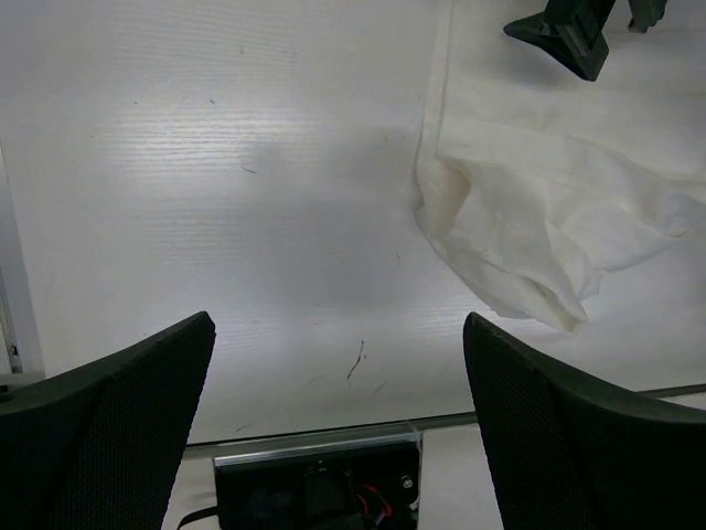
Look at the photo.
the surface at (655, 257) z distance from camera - 17 in
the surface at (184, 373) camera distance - 5 in
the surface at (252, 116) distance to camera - 13 in
